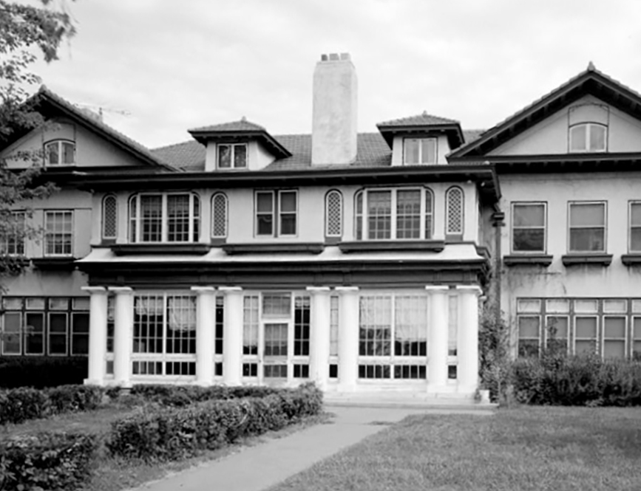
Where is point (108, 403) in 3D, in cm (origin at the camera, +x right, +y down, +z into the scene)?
(-511, 381, 2120)

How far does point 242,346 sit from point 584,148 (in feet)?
37.2

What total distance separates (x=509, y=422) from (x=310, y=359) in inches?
311

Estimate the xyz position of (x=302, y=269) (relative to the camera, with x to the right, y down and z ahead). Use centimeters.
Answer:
(-50, 66, 2376)

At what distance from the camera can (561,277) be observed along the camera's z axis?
25563mm

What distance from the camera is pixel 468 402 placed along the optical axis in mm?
21895

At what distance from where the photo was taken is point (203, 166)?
27.6 metres

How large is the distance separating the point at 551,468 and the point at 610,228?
15554 mm

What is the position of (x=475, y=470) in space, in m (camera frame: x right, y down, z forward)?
(1.93, 2.81, 10.86)

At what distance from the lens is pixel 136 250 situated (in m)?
24.9

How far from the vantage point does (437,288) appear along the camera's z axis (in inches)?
885

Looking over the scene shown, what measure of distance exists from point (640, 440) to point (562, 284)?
11962 millimetres

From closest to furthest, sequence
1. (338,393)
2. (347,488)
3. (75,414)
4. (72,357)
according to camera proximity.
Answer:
1. (347,488)
2. (75,414)
3. (338,393)
4. (72,357)

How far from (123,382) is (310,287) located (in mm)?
5836

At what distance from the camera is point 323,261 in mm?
23358

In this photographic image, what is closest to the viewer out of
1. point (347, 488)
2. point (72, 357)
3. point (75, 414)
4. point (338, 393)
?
point (347, 488)

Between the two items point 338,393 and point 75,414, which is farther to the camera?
point 338,393

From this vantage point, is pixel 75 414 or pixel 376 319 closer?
pixel 75 414

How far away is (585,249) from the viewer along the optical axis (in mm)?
25499

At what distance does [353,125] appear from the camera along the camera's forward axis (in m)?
26.4

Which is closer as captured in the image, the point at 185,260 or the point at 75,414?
the point at 75,414

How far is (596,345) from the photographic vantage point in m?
25.0

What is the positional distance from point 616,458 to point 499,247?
14355mm
